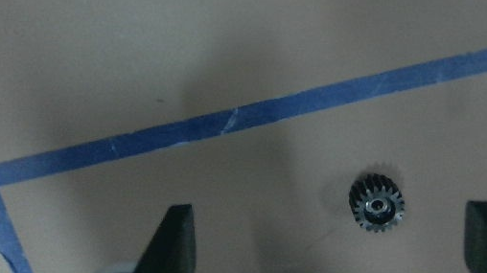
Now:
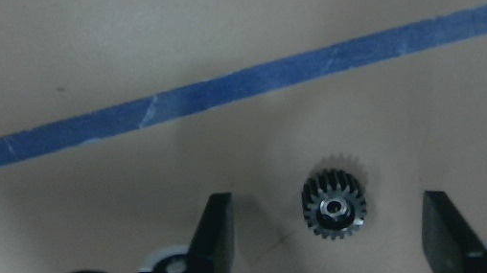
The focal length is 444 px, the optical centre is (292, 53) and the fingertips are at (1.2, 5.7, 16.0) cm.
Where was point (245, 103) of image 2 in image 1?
[309, 117]
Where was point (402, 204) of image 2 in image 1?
[432, 205]
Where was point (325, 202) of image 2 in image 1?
[370, 201]
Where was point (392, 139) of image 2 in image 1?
[426, 151]
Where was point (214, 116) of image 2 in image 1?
[282, 127]
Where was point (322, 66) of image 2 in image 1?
[373, 89]
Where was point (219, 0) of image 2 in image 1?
[291, 30]
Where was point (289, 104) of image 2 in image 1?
[345, 119]
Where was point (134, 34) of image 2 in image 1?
[220, 57]
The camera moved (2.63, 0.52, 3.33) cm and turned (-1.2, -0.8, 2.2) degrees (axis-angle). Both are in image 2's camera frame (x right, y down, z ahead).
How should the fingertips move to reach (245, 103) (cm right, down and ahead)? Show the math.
Match in image 1: (309, 117)
Lens distortion: small
With the camera's turn undone = (309, 117) rotated by (1.2, 0.8, -2.2) degrees = (317, 107)
Parallax in x = 317 − 245 = 72 px
Pixels from centre = 317 − 292 = 25 px
Depth = (focal length × move right − pixels from centre × move ahead) ÷ parallax = (444 × 2.63 − 25 × 3.33) ÷ 72 = (1167.72 − 83.25) ÷ 72 = 1084.47 ÷ 72 = 15.1 cm
Right of the camera = (x − centre x) × depth ÷ focal length = (245 − 292) × 15.1 ÷ 444 = -1.6 cm
Down from the camera = (y − centre y) × depth ÷ focal length = (103 − 53) × 15.1 ÷ 444 = 1.7 cm
Offset = (right, down, depth) − fingertips = (-1.6, 1.7, 15.1) − (1.2, 5.7, 16.0) = (-2.8, -4.0, -0.9) cm
Between the fingers? no
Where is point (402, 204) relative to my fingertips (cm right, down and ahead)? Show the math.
Match in image 1: (432, 205)
Lens distortion: small
With the camera's turn undone = (432, 205) rotated by (1.2, 0.8, -2.2) degrees = (443, 190)
Parallax in x = 443 − 402 = 41 px
Pixels from centre = 443 − 292 = 151 px
Depth = (focal length × move right − pixels from centre × move ahead) ÷ parallax = (444 × 2.63 − 151 × 3.33) ÷ 41 = (1167.72 − 502.83) ÷ 41 = 664.89 ÷ 41 = 16.2 cm
Right of the camera = (x − centre x) × depth ÷ focal length = (402 − 292) × 16.2 ÷ 444 = 4.0 cm
Down from the camera = (y − centre y) × depth ÷ focal length = (204 − 53) × 16.2 ÷ 444 = 5.5 cm
Offset = (right, down, depth) − fingertips = (4.0, 5.5, 16.2) − (1.2, 5.7, 16.0) = (2.8, -0.2, 0.2) cm
Between the fingers? maybe
